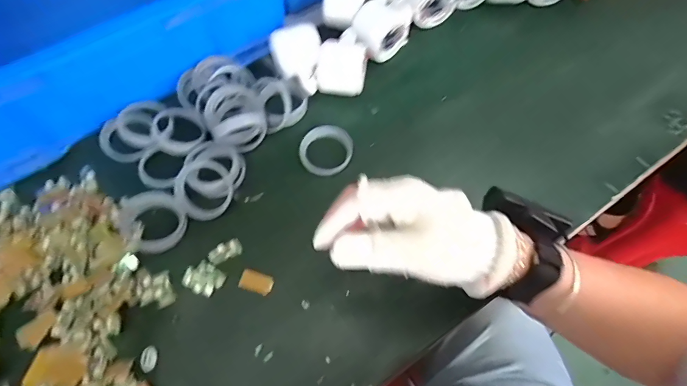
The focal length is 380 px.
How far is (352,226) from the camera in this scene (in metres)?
0.291

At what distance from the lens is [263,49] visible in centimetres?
49.4

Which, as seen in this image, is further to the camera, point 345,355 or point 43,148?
point 43,148

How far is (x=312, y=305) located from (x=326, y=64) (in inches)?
11.05

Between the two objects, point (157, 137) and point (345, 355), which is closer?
point (345, 355)

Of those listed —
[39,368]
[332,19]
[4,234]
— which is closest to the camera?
[39,368]

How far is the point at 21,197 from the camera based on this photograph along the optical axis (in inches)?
17.14

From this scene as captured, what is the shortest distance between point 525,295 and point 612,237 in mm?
809

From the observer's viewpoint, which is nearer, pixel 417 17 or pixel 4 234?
pixel 4 234

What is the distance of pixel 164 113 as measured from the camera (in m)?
0.455

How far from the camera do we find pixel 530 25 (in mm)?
560

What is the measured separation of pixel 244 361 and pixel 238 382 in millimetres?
18

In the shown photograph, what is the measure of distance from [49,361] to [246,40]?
1.296 feet

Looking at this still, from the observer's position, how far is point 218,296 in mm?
375

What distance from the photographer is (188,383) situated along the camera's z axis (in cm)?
34.1

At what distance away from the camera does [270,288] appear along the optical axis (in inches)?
14.86

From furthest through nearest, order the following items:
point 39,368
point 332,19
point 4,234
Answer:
point 332,19
point 4,234
point 39,368

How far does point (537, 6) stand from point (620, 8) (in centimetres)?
11.1

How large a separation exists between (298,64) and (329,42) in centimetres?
4.7

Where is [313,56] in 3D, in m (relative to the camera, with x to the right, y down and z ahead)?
(-0.036, -0.165, 0.465)

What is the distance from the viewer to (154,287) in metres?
0.370

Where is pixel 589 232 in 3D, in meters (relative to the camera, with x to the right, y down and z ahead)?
(0.628, 0.100, 0.984)

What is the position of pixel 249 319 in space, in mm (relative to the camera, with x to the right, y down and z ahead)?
(-90, 121, 367)
